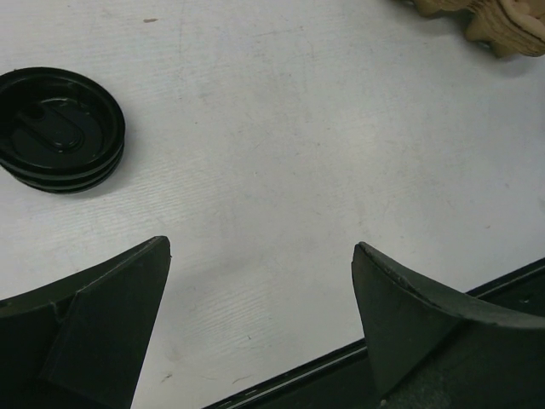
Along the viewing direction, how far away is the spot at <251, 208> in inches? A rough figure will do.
About 12in from the camera.
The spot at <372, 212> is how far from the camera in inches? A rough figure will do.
13in.
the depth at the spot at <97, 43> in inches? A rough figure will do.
Approximately 12in.
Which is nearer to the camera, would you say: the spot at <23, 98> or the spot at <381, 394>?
The spot at <381, 394>, I think.
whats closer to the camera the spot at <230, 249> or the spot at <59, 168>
The spot at <59, 168> is closer to the camera.
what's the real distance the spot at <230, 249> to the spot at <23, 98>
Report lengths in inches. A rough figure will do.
They're about 8in apart.
